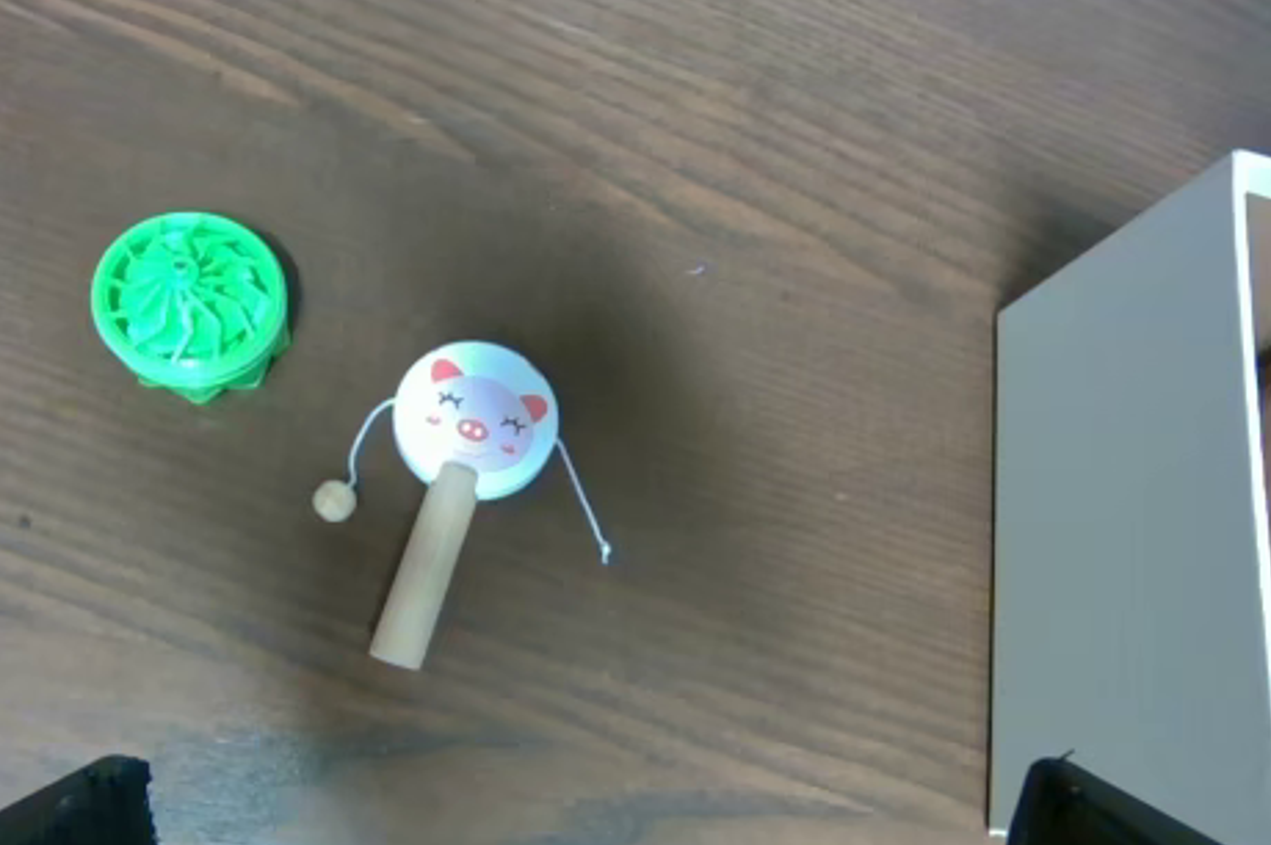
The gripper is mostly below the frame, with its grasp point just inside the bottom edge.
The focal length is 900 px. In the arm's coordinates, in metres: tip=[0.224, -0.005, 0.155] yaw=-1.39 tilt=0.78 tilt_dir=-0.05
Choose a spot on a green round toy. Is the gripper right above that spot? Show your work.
Green round toy: at (192, 283)
Where the gripper would land: (435, 779)
Offset right in the image ≈ -0.077 m
Offset up in the image ≈ 0.130 m
Image right, in the arm's axes = (cos(yaw), sin(yaw)) = (cos(-1.39), sin(-1.39)) = (0.180, -0.984)
Image up, in the arm's axes = (-sin(yaw), cos(yaw)) = (0.984, 0.180)
Move = offset right × image right + offset up × image up = -0.077 × (0.180, -0.984) + 0.130 × (0.984, 0.180) = (0.114, 0.099) m
Goal = tip + move = (0.224, -0.005) + (0.114, 0.099) = (0.338, 0.094) m
Distance to move = √(0.114² + 0.099²) = 0.151 m
Lined up (within 0.02 m)? 0.151 ≥ 0.02, so no
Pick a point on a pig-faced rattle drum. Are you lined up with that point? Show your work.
Pig-faced rattle drum: at (473, 404)
Where the gripper would land: (435, 779)
Offset right in the image ≈ 0.004 m
Offset up in the image ≈ 0.108 m
Image right, in the arm's axes = (cos(yaw), sin(yaw)) = (cos(-1.39), sin(-1.39)) = (0.180, -0.984)
Image up, in the arm's axes = (-sin(yaw), cos(yaw)) = (0.984, 0.180)
Move = offset right × image right + offset up × image up = 0.004 × (0.180, -0.984) + 0.108 × (0.984, 0.180) = (0.107, 0.016) m
Goal = tip + move = (0.224, -0.005) + (0.107, 0.016) = (0.331, 0.011) m
Distance to move = √(0.107² + 0.016²) = 0.108 m
Lined up (within 0.02 m)? 0.108 ≥ 0.02, so no
